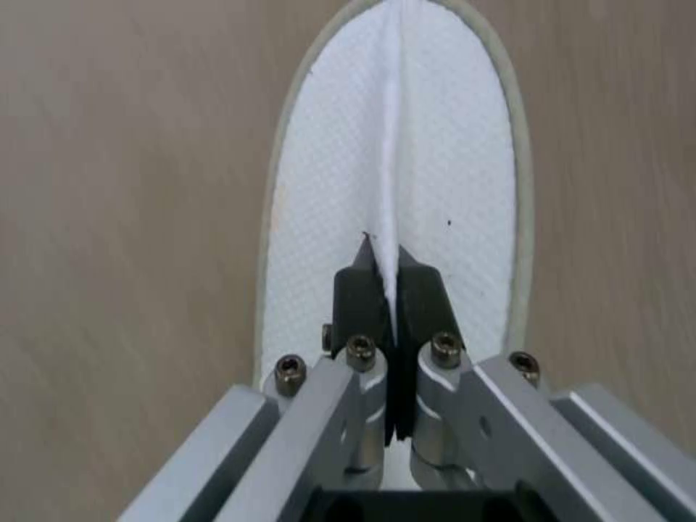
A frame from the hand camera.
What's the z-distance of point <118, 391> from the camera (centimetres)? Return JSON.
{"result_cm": 14.7}
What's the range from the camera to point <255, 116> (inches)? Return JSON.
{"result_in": 7.3}
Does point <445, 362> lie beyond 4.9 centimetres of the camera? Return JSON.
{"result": true}
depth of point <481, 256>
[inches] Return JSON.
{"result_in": 5.8}
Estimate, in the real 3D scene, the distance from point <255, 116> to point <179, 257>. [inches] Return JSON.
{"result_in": 2.7}
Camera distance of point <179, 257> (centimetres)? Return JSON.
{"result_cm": 16.3}
